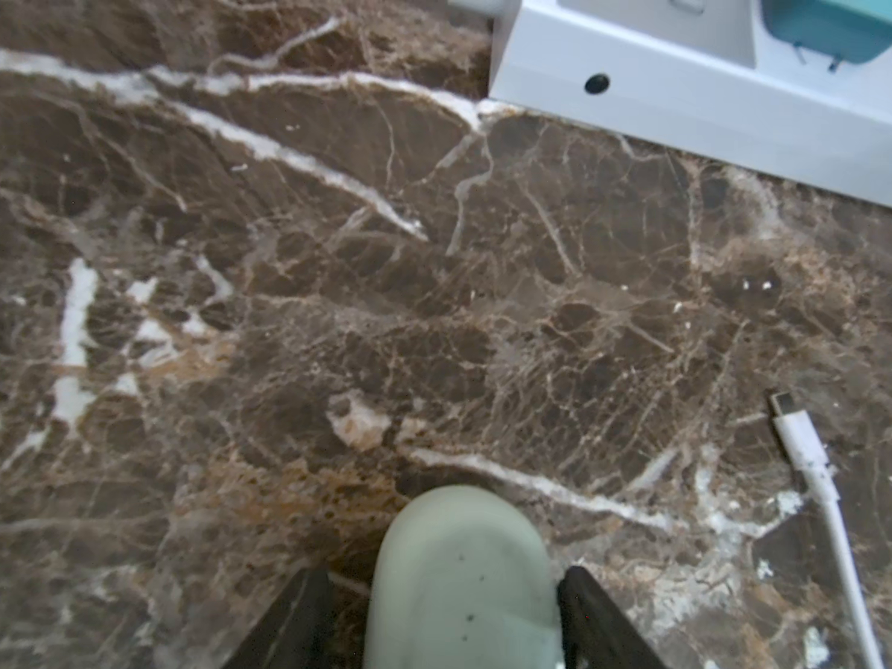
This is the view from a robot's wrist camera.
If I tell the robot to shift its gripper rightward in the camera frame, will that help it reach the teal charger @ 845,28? yes
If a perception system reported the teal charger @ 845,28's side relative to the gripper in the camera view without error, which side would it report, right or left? right
